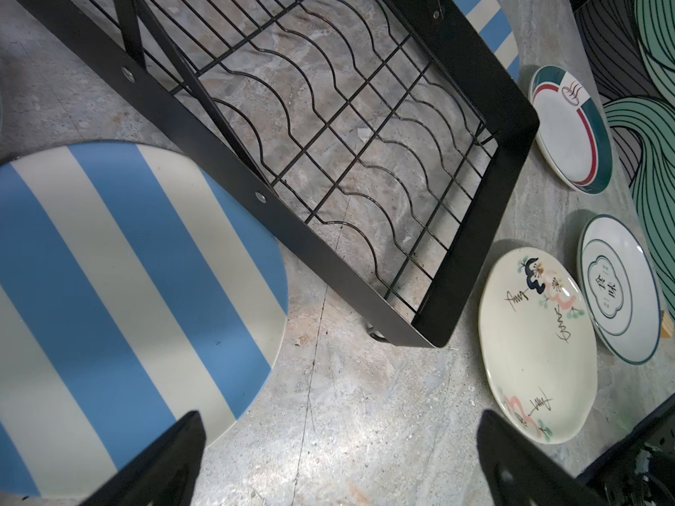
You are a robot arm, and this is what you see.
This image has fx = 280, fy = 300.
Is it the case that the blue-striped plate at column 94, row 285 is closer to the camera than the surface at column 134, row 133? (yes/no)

yes

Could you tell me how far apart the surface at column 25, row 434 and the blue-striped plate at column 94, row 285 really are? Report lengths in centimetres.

7.9 cm

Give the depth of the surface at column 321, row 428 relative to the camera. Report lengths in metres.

0.220 m

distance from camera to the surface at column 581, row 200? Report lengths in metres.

0.450 m

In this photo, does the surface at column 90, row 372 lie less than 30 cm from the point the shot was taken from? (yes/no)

yes

